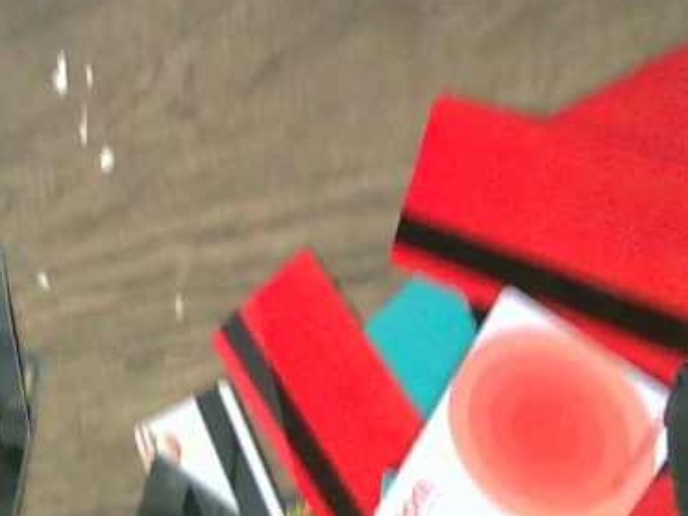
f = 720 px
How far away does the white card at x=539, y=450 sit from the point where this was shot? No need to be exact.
~8 inches
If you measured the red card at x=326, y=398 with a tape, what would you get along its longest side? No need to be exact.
~3 inches
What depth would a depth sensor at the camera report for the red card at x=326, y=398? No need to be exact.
~9 inches
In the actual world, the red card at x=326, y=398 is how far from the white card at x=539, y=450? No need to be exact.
~3 inches
